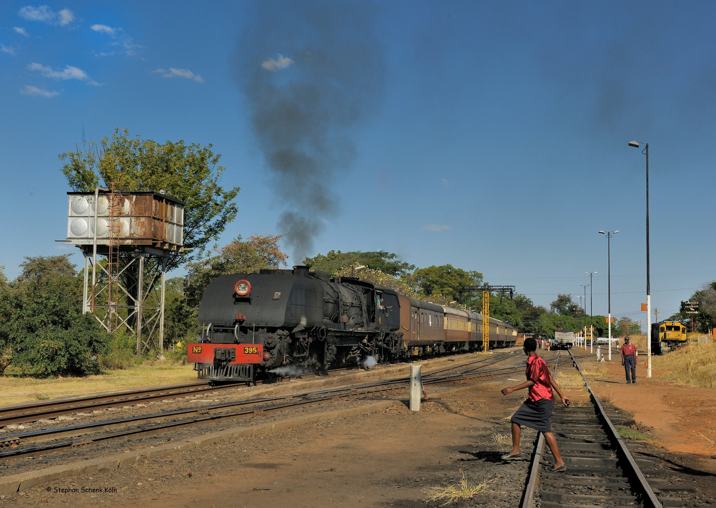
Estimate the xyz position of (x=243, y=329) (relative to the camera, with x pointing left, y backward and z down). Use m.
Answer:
(3.18, -17.02, 2.11)

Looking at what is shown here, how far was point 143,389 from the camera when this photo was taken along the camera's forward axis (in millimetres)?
15586

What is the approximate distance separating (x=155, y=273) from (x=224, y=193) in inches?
224

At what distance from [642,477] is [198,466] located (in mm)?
5141

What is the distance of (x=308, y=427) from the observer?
35.0 ft

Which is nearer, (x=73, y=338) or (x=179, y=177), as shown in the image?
(x=73, y=338)

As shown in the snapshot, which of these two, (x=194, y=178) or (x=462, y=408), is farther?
(x=194, y=178)

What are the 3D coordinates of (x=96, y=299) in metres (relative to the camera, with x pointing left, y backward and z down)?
(14.33, -33.44, 2.49)

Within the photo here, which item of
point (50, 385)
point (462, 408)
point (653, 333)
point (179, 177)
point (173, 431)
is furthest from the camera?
point (653, 333)

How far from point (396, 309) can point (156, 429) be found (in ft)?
58.8

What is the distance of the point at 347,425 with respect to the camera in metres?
11.1

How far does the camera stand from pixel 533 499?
6.07m

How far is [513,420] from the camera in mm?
7852

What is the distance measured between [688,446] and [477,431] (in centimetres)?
337

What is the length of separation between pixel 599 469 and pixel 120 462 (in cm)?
587

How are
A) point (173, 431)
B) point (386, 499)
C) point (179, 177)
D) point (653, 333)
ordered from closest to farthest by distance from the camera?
point (386, 499) < point (173, 431) < point (179, 177) < point (653, 333)

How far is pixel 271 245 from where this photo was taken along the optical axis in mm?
43844

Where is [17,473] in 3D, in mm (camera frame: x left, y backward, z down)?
(3697, -6625, 2389)

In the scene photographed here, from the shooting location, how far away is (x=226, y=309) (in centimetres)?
1716

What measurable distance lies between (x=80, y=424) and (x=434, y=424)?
632cm

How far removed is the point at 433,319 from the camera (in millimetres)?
34188

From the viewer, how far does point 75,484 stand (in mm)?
6488

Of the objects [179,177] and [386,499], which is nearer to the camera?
[386,499]
